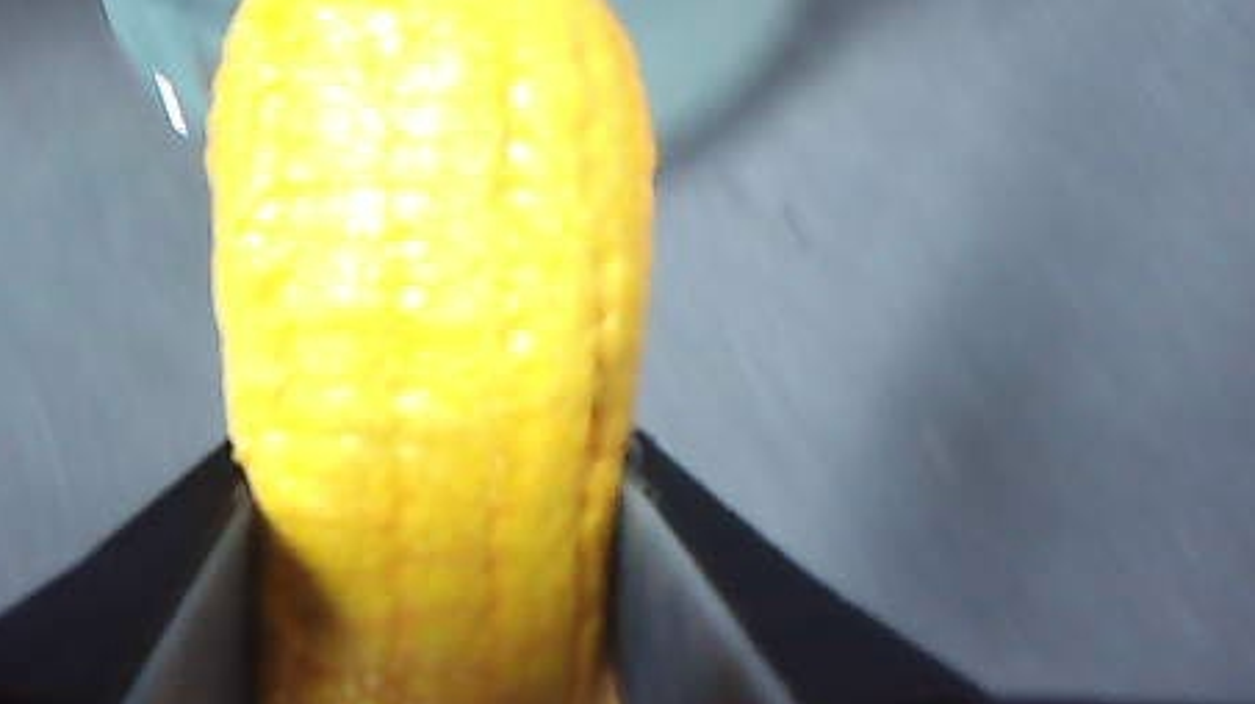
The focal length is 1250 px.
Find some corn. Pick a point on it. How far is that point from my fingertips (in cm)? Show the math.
Where the fingertips would meet: pixel (450, 455), depth ~ 13.4 cm
Corn: pixel (425, 389), depth ~ 10.2 cm
Forward = object depth - fingertip depth = 10.2 - 13.4 = -3.2 cm
Right of the fingertips ~ -0.2 cm
Down from the fingertips ~ -1.2 cm
Straight-line distance = sqrt(forward**2 + right**2 + down**2) = sqrt((-3.2)**2 + (-0.2)**2 + (-1.2)**2) = 3.4 cm
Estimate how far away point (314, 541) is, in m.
0.11
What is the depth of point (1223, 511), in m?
0.36
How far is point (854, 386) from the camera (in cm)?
38.1
